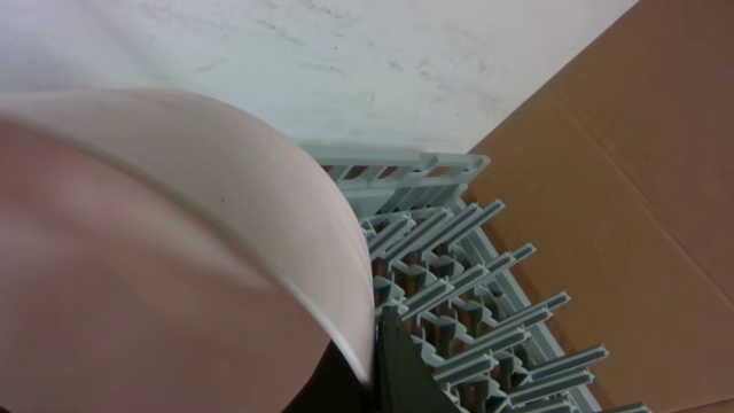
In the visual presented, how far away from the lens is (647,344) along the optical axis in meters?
0.431

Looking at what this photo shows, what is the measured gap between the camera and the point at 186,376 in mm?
136

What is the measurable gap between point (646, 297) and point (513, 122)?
0.902ft

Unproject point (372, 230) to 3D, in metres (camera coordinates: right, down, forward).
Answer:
(0.008, 0.024, 0.358)

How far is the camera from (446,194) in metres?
0.435

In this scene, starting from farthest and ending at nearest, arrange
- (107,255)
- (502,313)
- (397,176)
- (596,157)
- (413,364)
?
(596,157)
(502,313)
(397,176)
(107,255)
(413,364)

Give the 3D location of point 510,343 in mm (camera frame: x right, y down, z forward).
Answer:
(135, 127, 340)

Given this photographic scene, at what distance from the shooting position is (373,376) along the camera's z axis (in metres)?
0.066

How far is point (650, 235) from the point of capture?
42.4 cm

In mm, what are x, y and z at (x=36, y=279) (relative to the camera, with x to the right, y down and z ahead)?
(-106, 24, 119)

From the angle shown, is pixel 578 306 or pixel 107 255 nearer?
pixel 107 255

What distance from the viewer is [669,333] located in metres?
0.417

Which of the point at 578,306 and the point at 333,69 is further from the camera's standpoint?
the point at 578,306

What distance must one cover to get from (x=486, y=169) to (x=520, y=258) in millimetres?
222

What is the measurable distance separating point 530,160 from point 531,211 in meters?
0.072

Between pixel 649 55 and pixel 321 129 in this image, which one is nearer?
pixel 321 129

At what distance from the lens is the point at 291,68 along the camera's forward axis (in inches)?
10.87

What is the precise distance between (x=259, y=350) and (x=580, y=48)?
20.48 inches

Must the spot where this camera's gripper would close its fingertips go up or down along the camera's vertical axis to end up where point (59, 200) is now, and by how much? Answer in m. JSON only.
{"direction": "up", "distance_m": 0.036}

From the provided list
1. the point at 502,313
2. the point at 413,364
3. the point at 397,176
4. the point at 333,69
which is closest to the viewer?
the point at 413,364

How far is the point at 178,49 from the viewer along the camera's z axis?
0.706 feet

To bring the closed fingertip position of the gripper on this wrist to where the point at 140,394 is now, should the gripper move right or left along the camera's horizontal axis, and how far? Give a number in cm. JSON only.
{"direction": "left", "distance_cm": 7.9}

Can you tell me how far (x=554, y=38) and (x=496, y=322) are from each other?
1.067 ft

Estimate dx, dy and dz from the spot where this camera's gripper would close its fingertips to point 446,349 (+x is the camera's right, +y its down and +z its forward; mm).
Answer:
(74, 93, 234)

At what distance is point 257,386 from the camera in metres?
0.133

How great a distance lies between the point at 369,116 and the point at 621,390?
44.9 centimetres

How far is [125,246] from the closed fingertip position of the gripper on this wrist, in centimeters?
9.2
